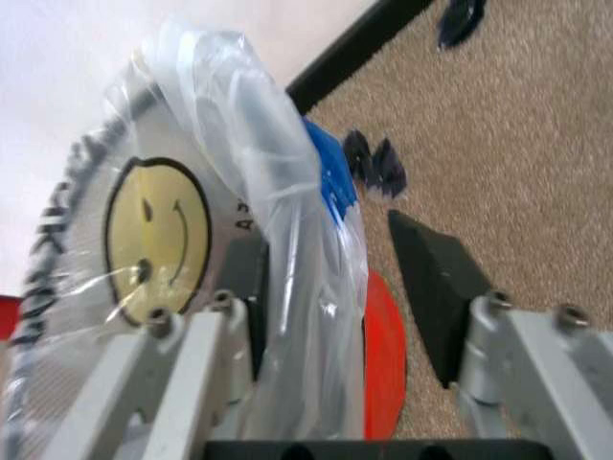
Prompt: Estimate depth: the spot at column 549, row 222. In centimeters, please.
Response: 28.1 centimeters

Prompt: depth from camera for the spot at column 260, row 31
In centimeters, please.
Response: 36.8 centimeters

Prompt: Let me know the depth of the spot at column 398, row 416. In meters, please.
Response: 0.324 meters

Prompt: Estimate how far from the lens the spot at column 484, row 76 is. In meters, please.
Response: 0.338 meters

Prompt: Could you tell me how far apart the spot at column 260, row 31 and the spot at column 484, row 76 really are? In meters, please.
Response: 0.257 meters

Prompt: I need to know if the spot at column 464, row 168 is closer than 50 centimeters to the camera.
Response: yes

